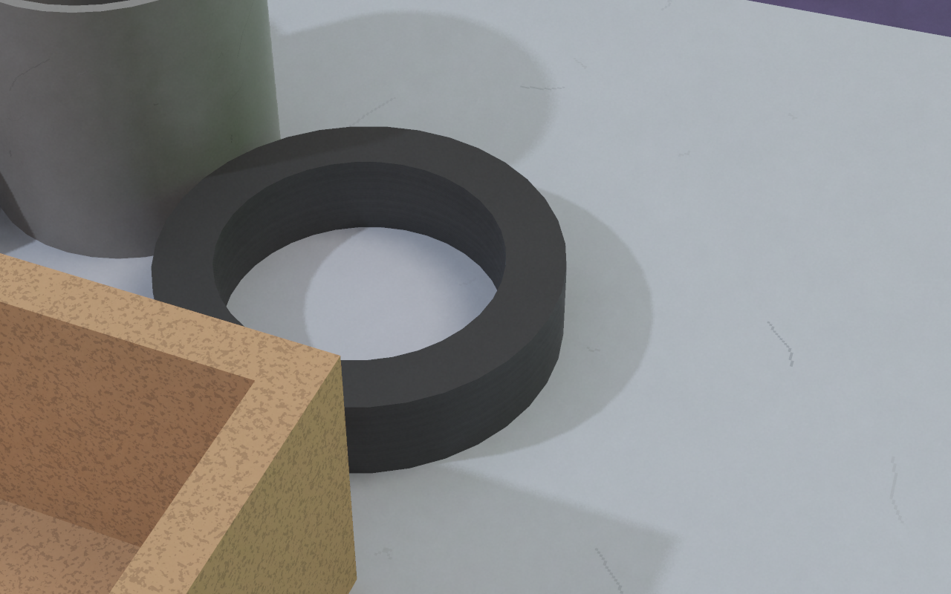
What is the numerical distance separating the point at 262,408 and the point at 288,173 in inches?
5.63

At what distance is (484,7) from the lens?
23.07 inches

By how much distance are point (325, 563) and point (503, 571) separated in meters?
0.05

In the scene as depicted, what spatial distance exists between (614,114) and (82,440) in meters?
0.21

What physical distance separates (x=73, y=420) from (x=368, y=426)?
0.07 metres

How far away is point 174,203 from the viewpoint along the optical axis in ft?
1.60

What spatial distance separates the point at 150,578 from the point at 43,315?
7.5 centimetres

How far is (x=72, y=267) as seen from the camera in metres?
0.50

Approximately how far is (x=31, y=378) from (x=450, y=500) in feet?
0.35

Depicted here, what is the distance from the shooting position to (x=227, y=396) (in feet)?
1.21

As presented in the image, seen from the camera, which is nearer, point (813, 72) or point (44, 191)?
point (44, 191)

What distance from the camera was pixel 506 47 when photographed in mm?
570

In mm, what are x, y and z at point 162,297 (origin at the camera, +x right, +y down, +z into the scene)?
(-79, 0, 452)

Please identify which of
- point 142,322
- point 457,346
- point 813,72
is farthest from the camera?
point 813,72

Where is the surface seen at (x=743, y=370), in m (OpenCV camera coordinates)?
(0.070, 0.019, 0.467)

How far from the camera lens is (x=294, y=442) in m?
0.35

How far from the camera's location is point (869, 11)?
1.97 metres

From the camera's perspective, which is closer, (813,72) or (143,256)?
(143,256)

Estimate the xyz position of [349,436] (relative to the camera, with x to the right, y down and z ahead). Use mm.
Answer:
(-30, 34, 432)

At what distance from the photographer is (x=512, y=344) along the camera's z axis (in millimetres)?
441

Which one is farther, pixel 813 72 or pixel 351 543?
pixel 813 72

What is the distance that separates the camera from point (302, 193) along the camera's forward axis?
0.49m

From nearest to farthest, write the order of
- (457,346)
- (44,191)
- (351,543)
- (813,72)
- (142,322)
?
(142,322) → (351,543) → (457,346) → (44,191) → (813,72)
